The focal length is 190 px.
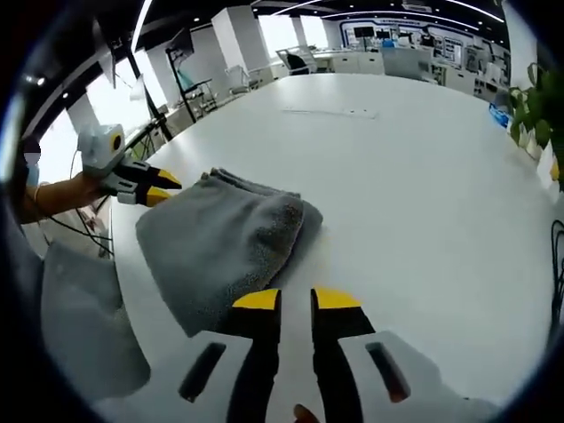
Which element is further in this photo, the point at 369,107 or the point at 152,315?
the point at 369,107

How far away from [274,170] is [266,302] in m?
0.230

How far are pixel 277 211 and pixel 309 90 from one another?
65.2 centimetres

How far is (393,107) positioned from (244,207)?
0.448 metres

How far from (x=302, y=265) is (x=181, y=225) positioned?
0.447 feet

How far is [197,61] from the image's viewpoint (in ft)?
10.704

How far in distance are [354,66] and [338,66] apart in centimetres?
29.2

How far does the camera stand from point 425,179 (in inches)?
7.77

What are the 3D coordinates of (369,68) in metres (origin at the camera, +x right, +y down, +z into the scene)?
(1.102, -1.824, 1.698)

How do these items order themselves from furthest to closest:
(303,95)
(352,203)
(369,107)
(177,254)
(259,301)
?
(303,95) > (369,107) > (352,203) > (177,254) > (259,301)

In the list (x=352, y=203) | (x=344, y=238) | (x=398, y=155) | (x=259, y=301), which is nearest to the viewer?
(x=259, y=301)

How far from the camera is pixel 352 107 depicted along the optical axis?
396 millimetres

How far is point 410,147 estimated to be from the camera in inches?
9.71

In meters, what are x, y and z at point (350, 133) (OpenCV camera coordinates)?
(0.126, -0.144, 0.313)

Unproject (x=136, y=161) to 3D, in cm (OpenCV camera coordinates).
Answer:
(-25.7, -8.5, 24.9)

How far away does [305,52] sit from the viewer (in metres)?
2.017

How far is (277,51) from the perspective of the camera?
179.4 centimetres

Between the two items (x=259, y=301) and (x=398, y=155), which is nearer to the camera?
(x=259, y=301)

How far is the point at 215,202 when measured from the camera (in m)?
0.210

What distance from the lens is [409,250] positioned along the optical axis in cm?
15.1

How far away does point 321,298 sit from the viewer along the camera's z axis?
9.5cm

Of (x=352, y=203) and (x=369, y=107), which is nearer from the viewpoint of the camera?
(x=352, y=203)

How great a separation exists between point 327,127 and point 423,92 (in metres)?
0.464
